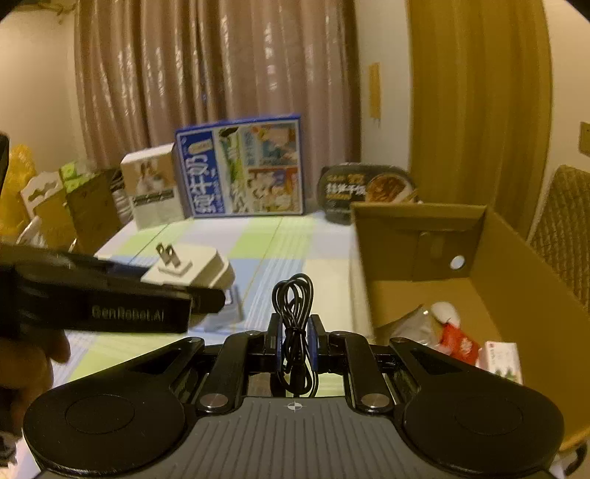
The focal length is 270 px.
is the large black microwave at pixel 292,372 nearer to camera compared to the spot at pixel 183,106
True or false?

Large black microwave not found.

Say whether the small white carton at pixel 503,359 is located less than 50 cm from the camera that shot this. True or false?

True.

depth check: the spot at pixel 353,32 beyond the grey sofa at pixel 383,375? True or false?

Not in the image.

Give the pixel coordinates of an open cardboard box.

417,221

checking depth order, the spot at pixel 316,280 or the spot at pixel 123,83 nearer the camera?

The spot at pixel 316,280.

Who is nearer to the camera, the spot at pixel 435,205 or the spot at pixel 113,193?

The spot at pixel 435,205.

